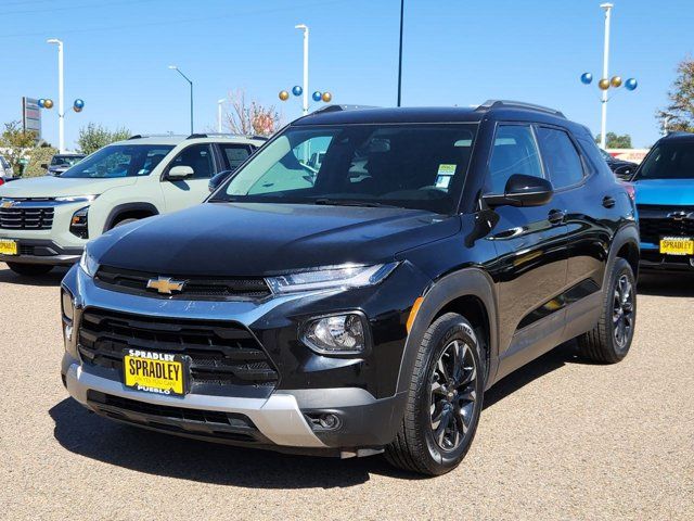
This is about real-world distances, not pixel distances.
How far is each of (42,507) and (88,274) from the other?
3.50 ft

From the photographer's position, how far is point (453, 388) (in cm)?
420

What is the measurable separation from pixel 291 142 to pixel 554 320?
2.01 meters

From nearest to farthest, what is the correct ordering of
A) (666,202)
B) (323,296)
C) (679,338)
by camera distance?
(323,296)
(679,338)
(666,202)

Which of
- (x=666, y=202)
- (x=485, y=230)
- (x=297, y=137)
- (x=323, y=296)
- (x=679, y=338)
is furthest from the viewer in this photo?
(x=666, y=202)

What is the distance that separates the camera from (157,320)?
145 inches

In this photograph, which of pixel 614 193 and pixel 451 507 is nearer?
pixel 451 507

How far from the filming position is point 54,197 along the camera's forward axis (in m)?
10.4

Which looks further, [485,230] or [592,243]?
[592,243]

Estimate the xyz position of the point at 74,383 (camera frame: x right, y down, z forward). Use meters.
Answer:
(-1.26, 0.57, 4.04)

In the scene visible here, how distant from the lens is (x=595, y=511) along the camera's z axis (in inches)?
150

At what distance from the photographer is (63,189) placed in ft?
34.5

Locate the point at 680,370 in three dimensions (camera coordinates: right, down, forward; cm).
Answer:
(247, 81, 646)

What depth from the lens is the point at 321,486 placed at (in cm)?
407

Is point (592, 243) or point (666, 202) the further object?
point (666, 202)

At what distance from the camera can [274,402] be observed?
3.53m

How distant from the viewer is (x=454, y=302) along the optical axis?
425 centimetres

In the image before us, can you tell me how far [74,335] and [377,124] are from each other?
87.6 inches

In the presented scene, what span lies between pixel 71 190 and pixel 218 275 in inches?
292

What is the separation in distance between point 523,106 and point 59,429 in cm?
345

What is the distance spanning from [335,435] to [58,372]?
3258 mm

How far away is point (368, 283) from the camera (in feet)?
11.9

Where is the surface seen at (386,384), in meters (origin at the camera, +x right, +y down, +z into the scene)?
(0.16, 0.52, 3.63)
